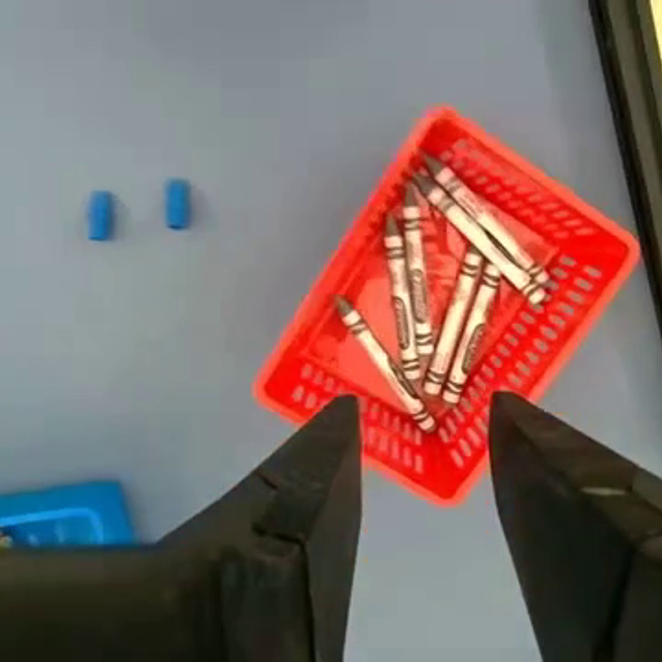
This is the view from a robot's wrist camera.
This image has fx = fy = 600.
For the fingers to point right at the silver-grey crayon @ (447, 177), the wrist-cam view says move up.
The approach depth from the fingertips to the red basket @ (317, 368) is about 0.200 meters.
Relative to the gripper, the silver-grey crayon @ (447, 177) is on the right.
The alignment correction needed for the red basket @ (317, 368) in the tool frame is 0.038 meters left and 0.079 meters down.
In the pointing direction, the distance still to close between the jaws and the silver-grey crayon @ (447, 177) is 0.207 meters.
